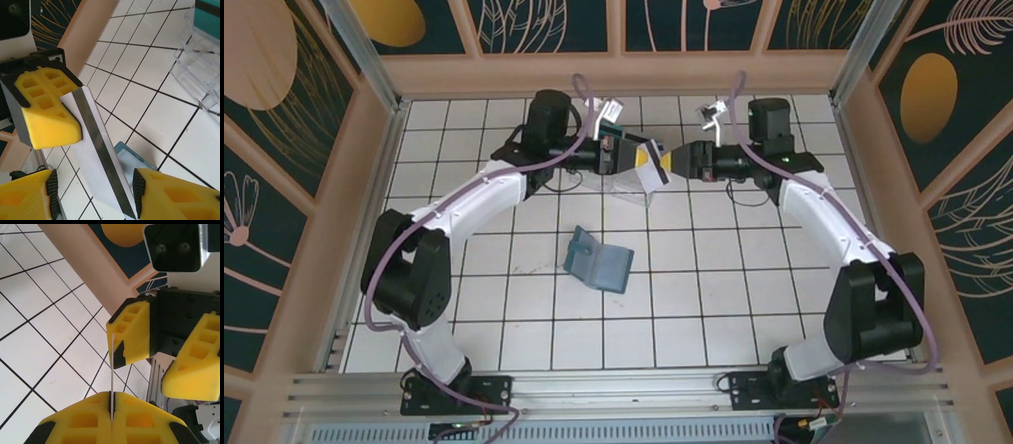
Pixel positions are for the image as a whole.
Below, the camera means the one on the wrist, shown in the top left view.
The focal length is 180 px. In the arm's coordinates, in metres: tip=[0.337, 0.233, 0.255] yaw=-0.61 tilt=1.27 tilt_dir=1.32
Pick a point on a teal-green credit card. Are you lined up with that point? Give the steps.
Teal-green credit card: pixel (219, 18)
Spot straight below the gripper: (125, 186)
Offset right in the picture: about 0.096 m
Offset up in the picture: about 0.207 m
Picture right, in the arm's axes = (cos(yaw), sin(yaw)) = (cos(-0.61), sin(-0.61)) = (0.820, -0.573)
Picture up, in the arm's axes = (-sin(yaw), cos(yaw)) = (0.573, 0.820)
Move = offset right * picture right + offset up * picture up = 0.096 * (0.820, -0.573) + 0.207 * (0.573, 0.820) = (0.197, 0.115) m
New position = tip + move = (0.337, 0.233) + (0.197, 0.115) = (0.534, 0.348) m
Distance to move = sqrt(0.197^2 + 0.115^2) = 0.228 m
Lined up (within 0.02 m)? 0.228 >= 0.02, so no
